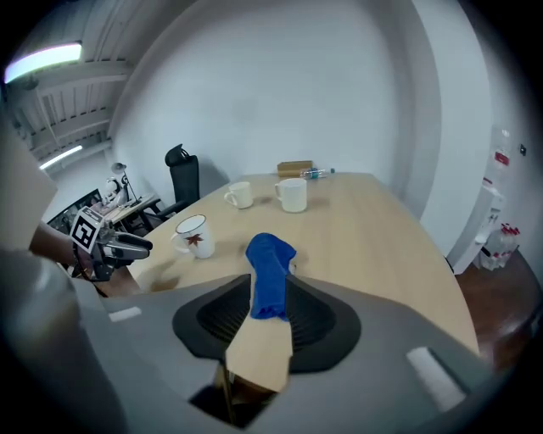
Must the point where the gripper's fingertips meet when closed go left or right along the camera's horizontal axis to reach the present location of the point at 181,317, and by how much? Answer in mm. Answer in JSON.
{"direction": "left", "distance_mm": 34}

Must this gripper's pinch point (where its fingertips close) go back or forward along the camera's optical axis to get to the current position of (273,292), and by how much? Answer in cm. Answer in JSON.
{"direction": "forward", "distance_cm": 3.9}

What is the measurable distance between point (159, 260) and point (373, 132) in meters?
1.20

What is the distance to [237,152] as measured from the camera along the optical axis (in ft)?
3.26

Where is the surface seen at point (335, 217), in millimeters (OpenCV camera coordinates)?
(202, 11, 366)

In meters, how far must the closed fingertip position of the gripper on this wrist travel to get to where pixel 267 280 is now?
0.06

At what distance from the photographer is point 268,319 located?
0.535 ft

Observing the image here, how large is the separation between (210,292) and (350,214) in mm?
415

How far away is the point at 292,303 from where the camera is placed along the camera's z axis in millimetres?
93

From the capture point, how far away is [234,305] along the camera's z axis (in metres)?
0.08

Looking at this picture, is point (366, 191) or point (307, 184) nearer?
point (366, 191)

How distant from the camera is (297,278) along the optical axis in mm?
97

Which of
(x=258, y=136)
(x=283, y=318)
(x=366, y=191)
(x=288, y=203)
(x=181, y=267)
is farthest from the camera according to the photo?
(x=258, y=136)

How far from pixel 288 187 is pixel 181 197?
117.9 cm

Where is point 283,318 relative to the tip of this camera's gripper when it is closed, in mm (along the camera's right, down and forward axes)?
(28, 104, 54)

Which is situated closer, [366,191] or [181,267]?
[181,267]

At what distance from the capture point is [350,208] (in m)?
0.39

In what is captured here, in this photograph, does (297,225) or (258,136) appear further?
(258,136)

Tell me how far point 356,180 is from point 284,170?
45.1 centimetres

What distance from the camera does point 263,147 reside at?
908mm

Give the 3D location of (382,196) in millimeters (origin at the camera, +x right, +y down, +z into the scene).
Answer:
(468, -74, 430)

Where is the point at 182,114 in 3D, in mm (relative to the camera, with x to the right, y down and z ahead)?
(-858, -991, 930)

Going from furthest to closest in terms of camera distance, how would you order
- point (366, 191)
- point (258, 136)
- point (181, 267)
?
point (258, 136), point (366, 191), point (181, 267)

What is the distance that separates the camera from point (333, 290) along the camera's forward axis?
7.3 centimetres

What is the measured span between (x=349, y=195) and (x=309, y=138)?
0.52 metres

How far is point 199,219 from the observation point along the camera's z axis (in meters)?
0.30

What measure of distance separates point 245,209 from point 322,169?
0.65 metres
